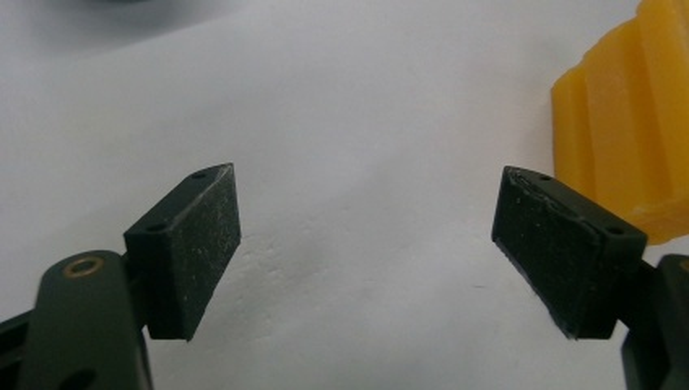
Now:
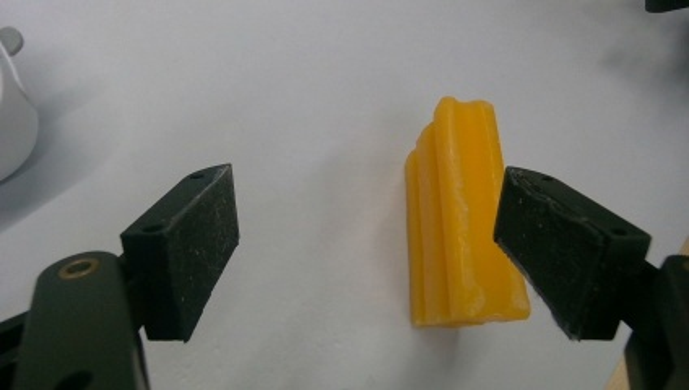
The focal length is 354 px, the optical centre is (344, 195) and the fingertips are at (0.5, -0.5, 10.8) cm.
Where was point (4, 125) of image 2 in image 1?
out of view
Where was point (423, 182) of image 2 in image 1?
[602, 87]
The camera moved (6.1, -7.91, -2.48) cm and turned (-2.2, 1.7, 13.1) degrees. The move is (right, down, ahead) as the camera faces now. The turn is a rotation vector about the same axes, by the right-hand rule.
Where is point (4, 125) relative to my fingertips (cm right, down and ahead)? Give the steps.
Same point in image 1: out of view, so can't triangulate
Depth ≈ 17.5 cm
Right of the camera ≈ -17.0 cm
Down from the camera ≈ -3.5 cm
From the fingertips = (right, down, depth) - fingertips = (-17.0, -3.5, 17.5) - (0.5, -0.5, 10.8) = (-17.5, -3.0, 6.7) cm
Would the fingertips close on that exact spot? no
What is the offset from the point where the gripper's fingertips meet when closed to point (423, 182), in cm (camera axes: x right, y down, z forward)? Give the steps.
Same point in image 1: (602, 87)
Lens distortion: small
Without the rotation = (602, 87) rotated by (2.2, -1.7, -13.1) degrees = (558, 20)
Shift in y = 20 - 182 = -162 px
Pixels from centre = 20 - 195 = -175 px
Depth = (focal length * move down - pixels from centre * move ahead) / shift = (354 * (-7.91) - (-175) * (-2.48)) / (-162) = (-2800.14 - 434) / (-162) = -3234.14 / (-162) = 20.0 cm
Right of the camera = (x - centre x) * depth / focal length = (423 - 344) * 20.0 / 354 = 4.5 cm
Down from the camera = (y - centre y) * depth / focal length = (182 - 195) * 20.0 / 354 = -0.7 cm
From the fingertips = (right, down, depth) - fingertips = (4.5, -0.7, 20.0) - (0.5, -0.5, 10.8) = (4.0, -0.2, 9.2) cm
Would the fingertips close on that exact spot? no
